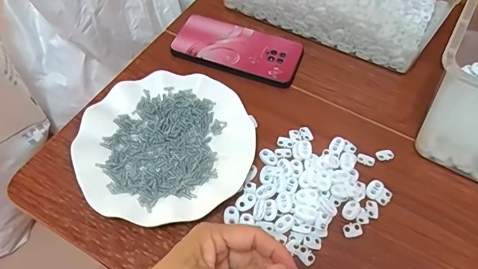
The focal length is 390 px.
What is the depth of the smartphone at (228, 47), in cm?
51.8
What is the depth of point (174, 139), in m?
0.413
